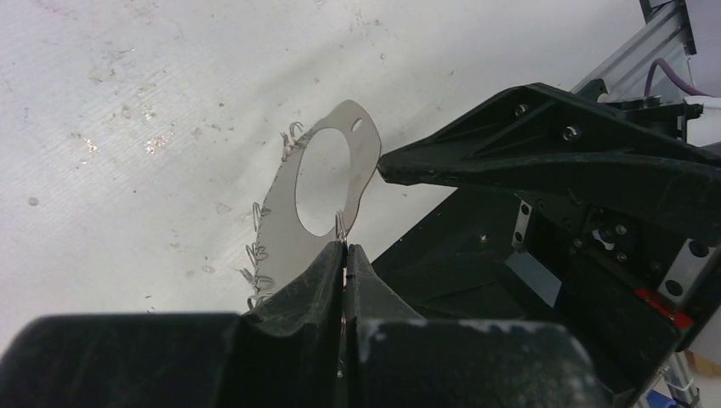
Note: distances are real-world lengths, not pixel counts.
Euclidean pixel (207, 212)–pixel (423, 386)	34.3 centimeters
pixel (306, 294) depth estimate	9.1 centimeters
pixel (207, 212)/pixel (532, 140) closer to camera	pixel (532, 140)
